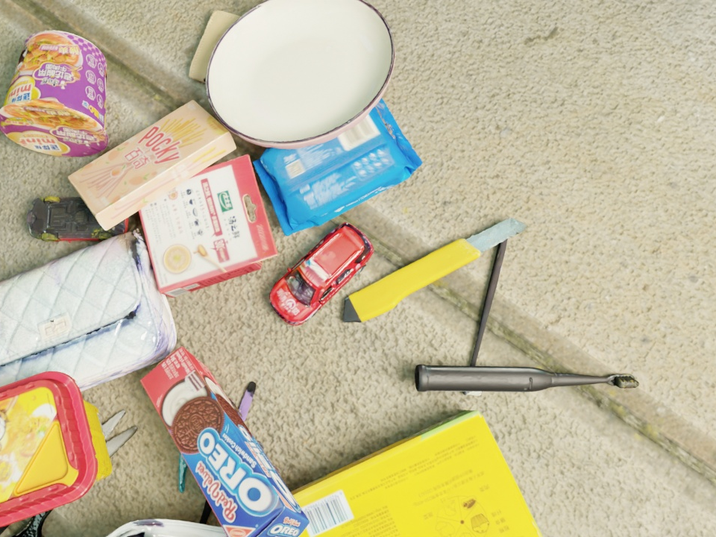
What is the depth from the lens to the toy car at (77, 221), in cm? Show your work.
Edge pixels: (26, 217), (128, 221)
Real span across the view ≈ 10.9 cm
Apparent span = √((128 - 26)² + (221 - 217)²) = 102 px
Focal length ≈ 680 px
Distance from the camera = focal length × real span / apparent span = 680 × 10.9 / 102 = 72.7 cm
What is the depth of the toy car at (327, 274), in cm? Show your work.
Edge pixels: (277, 313), (363, 233)
Real span across the view ≈ 11.9 cm
Apparent span = √((363 - 277)² + (313 - 233)²) = 117 px
Distance from the camera = focal length × real span / apparent span = 680 × 11.9 / 117 = 69.2 cm
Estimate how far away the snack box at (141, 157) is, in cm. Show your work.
Edge pixels: (85, 204), (217, 122)
Real span across the view ≈ 15.9 cm
Apparent span = √((217 - 85)² + (204 - 122)²) = 155 px
Distance from the camera = focal length × real span / apparent span = 680 × 15.9 / 155 = 69.8 cm
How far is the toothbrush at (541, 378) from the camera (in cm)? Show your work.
Edge pixels: (415, 378), (634, 378)
Real span across the view ≈ 20.9 cm
Apparent span = 634 - 415 = 219 px
Distance from the camera = focal length × real span / apparent span = 680 × 20.9 / 219 = 64.9 cm
